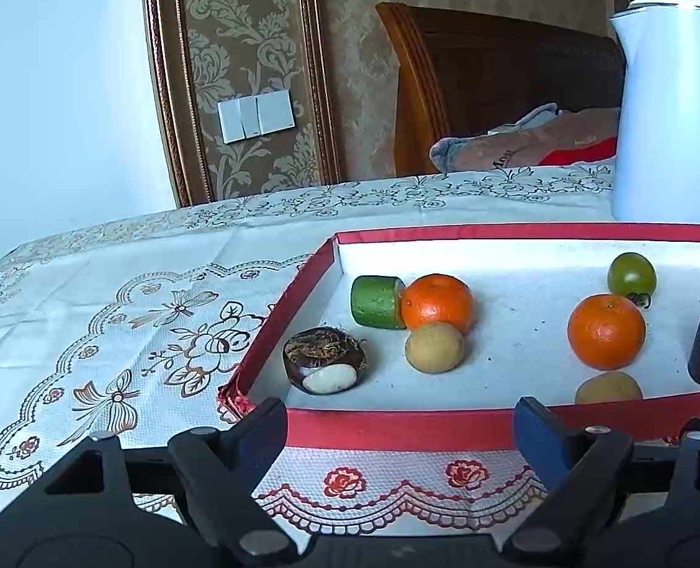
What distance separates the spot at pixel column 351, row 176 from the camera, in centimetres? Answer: 122.4 cm.
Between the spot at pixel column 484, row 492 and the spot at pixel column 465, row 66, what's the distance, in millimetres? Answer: 1333 mm.
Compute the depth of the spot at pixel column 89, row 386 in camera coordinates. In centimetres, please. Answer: 28.1 cm.
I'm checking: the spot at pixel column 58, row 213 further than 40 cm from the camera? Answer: Yes.
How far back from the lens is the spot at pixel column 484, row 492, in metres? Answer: 0.173 m.
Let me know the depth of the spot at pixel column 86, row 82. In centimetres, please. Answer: 75.0 cm.
